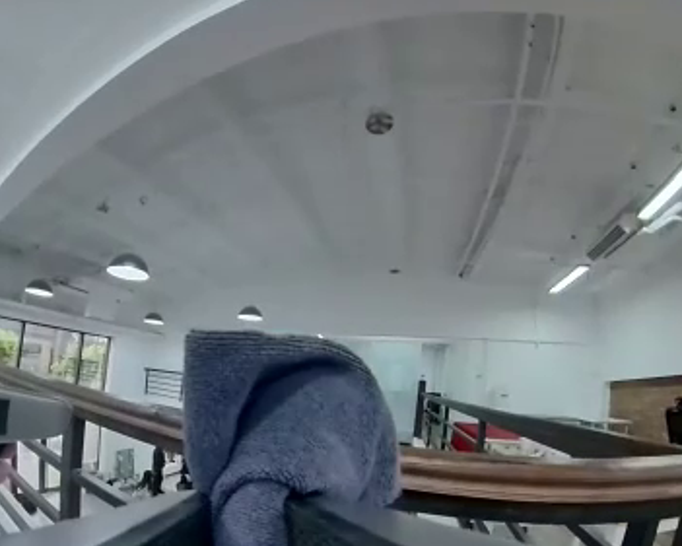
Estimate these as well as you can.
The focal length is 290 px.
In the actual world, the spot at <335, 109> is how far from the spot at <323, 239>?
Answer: roughly 2.89 m
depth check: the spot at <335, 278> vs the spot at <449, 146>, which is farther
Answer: the spot at <335, 278>
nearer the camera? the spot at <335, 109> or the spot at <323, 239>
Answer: the spot at <335, 109>
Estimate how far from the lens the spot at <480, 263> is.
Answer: roughly 5.93 m
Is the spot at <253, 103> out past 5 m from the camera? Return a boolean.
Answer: false
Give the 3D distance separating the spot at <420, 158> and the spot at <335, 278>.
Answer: roughly 3.87 m
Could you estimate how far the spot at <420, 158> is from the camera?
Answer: roughly 3.79 m
